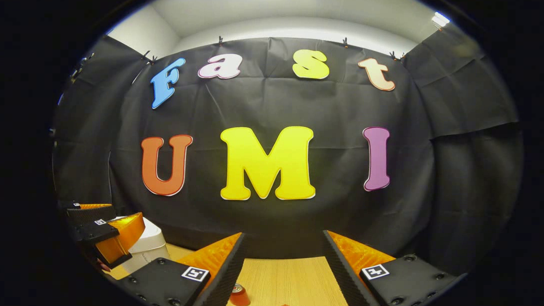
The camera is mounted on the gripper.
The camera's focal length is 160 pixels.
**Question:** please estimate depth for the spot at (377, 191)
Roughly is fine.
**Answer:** 22 inches

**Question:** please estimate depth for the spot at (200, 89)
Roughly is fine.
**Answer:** 26 inches

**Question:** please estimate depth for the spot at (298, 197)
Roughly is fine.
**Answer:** 22 inches

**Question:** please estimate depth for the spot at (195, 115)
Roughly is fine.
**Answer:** 26 inches

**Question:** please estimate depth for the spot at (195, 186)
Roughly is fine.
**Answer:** 23 inches

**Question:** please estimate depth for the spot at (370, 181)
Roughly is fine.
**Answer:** 22 inches

